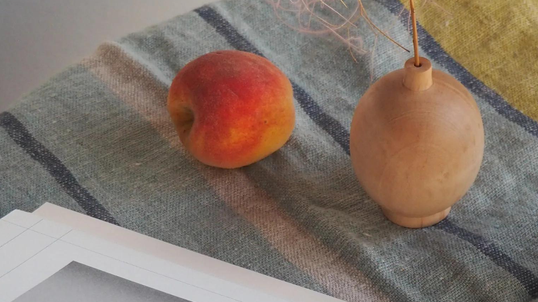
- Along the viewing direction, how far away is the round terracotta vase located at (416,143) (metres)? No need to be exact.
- 0.72 m.
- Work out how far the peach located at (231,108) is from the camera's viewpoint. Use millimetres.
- 789 mm.
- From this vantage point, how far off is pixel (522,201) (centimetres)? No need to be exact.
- 78 cm.
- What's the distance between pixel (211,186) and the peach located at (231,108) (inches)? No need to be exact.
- 2 in.
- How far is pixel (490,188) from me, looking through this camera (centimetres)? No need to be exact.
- 79 cm.
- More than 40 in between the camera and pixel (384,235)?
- No.
